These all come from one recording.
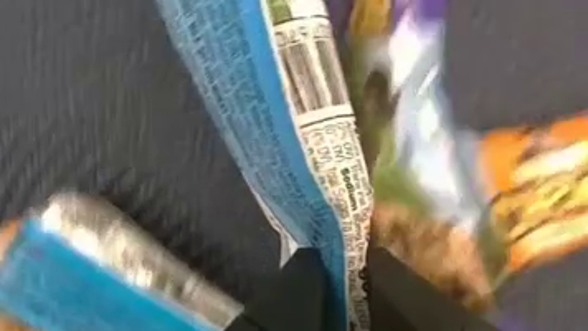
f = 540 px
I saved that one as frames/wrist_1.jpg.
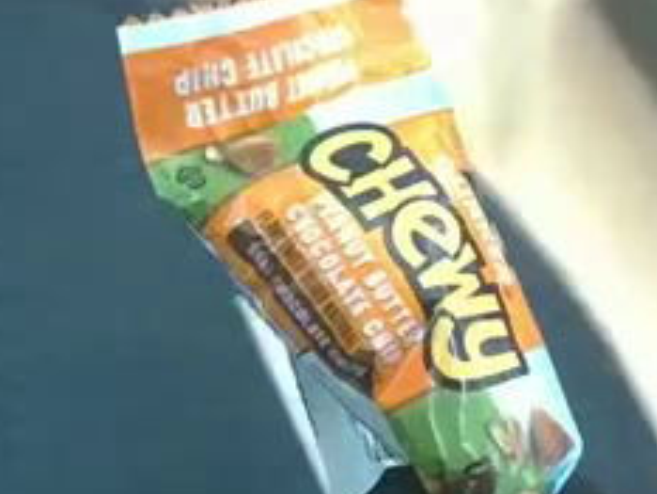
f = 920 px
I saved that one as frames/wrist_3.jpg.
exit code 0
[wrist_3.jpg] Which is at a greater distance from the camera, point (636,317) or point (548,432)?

Point (636,317) sits farther back.

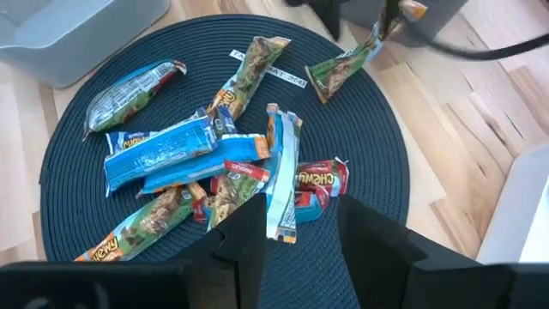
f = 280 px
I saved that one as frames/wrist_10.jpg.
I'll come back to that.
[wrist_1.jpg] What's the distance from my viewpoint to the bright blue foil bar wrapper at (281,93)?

Around 9.5 cm.

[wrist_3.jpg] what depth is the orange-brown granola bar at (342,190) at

Roughly 10.2 cm from the viewpoint.

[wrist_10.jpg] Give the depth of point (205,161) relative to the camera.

Roughly 25.7 cm from the viewpoint.

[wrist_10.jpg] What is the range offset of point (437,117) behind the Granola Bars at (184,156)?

Estimated 4.1 cm.

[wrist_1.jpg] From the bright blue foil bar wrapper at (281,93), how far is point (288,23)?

Around 1.2 cm.

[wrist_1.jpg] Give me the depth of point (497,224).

13.6 cm or so.

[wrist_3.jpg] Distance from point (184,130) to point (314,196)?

About 1.7 cm apart.

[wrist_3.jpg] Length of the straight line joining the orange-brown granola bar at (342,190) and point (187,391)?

Roughly 11.1 cm in a straight line.

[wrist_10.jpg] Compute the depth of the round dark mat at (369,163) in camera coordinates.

Depth: 28.1 cm.

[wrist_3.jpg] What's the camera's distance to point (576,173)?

Around 22.9 cm.

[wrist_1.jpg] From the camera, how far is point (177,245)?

15.1 cm from the camera.

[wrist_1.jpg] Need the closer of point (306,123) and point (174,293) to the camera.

Point (306,123) is nearer.

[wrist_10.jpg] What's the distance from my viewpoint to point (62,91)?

32.8 cm from the camera.

